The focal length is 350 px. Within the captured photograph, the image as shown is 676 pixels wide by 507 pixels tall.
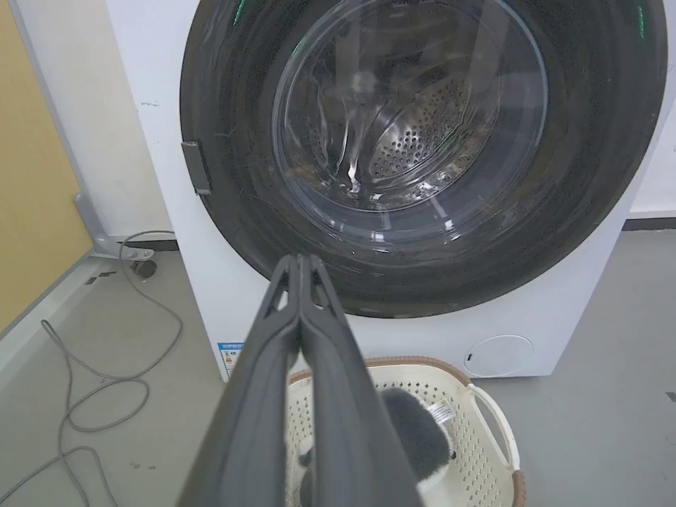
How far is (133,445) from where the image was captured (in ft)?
1.944

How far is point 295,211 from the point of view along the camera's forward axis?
17.57 inches

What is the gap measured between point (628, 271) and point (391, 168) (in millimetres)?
859

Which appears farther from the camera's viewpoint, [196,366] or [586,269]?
[196,366]

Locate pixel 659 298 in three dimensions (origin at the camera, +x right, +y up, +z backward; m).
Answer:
(0.769, -0.109, -0.859)

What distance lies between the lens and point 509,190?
0.434 meters

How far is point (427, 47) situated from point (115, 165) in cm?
96.4

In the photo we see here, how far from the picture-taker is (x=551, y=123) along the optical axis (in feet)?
1.235

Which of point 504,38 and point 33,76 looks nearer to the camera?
point 504,38

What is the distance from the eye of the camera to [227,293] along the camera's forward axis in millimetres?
528

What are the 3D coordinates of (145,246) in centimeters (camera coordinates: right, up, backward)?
(-65.5, 2.4, -111.1)

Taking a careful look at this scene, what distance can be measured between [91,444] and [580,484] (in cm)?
82.4

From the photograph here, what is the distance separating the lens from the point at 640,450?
0.570 metres

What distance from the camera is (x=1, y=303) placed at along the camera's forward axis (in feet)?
2.362

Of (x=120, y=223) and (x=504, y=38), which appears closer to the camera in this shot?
(x=504, y=38)

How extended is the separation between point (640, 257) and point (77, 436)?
1432 millimetres

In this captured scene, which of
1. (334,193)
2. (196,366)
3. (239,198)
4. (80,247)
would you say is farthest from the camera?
(80,247)

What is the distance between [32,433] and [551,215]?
954mm

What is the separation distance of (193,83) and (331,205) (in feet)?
0.745

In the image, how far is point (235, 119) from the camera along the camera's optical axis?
0.364 metres

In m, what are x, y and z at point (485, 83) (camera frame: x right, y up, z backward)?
(0.167, 0.194, -0.396)

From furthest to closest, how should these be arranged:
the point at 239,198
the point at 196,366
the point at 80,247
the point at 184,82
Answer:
the point at 80,247 → the point at 196,366 → the point at 239,198 → the point at 184,82

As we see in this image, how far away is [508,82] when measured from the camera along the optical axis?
38.8cm
